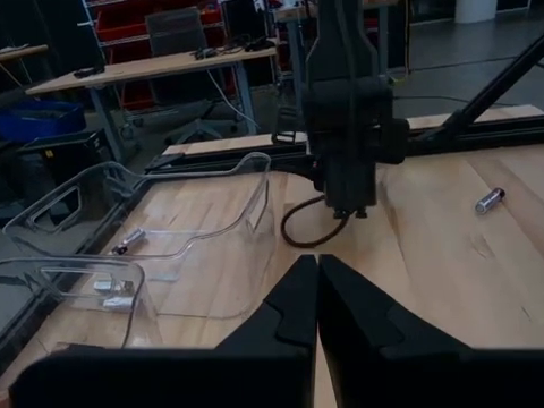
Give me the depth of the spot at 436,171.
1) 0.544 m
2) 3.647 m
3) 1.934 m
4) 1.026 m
1)
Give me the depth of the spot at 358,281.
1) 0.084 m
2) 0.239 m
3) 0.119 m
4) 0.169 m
1)
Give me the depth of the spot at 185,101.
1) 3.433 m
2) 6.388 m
1)
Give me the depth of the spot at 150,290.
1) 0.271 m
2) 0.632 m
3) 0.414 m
3)
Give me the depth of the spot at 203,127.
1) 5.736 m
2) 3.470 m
2)
